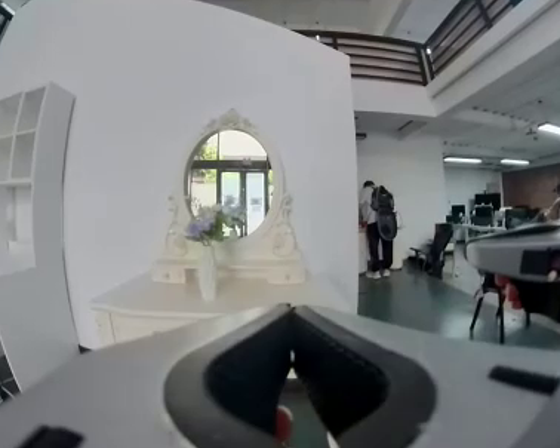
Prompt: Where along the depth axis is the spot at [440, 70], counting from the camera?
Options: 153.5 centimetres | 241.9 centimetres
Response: 241.9 centimetres

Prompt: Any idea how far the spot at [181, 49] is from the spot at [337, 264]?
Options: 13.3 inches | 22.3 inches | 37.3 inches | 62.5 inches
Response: 62.5 inches

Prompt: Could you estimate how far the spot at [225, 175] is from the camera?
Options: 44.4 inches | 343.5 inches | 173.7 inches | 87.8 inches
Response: 44.4 inches

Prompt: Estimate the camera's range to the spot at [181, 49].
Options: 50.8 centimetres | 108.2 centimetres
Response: 108.2 centimetres

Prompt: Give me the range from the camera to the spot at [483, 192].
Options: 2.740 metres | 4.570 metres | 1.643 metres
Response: 4.570 metres

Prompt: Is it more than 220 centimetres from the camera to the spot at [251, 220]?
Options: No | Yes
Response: No

